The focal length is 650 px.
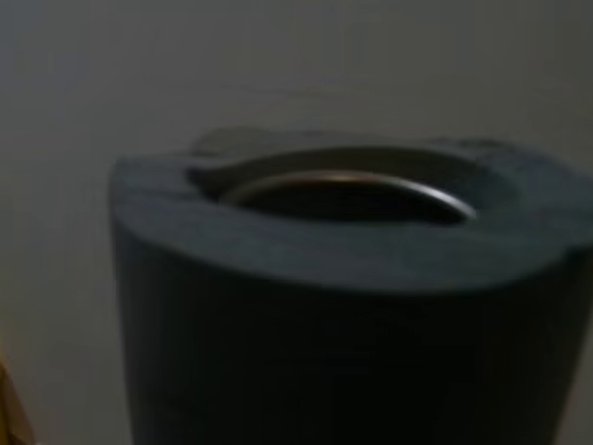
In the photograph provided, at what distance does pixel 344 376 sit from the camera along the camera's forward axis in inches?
2.72

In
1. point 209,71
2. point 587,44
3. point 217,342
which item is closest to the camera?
point 217,342

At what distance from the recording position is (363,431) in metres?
0.07

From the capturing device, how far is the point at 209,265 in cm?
6.9

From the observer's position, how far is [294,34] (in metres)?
0.51

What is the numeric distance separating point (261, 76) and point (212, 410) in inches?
19.53

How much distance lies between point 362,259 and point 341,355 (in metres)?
0.02

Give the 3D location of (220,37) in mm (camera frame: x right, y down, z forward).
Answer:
(-66, -157, 557)

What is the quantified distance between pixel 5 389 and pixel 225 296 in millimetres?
1182

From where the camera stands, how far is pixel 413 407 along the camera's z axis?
0.07 metres

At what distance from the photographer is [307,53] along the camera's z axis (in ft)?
1.68

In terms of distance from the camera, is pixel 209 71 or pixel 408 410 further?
pixel 209 71

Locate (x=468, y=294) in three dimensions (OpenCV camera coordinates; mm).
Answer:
(30, 13, 119)

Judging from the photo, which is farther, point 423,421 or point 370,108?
point 370,108

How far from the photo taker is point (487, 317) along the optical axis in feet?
0.46

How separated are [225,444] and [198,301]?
15 millimetres

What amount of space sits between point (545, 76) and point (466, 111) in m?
0.05

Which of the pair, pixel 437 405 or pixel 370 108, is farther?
pixel 370 108

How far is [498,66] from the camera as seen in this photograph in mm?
431

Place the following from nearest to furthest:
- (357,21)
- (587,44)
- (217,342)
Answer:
(217,342) → (587,44) → (357,21)

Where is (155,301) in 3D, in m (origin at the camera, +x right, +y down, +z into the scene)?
(-0.016, 0.009, 0.073)

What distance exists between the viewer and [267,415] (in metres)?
0.07
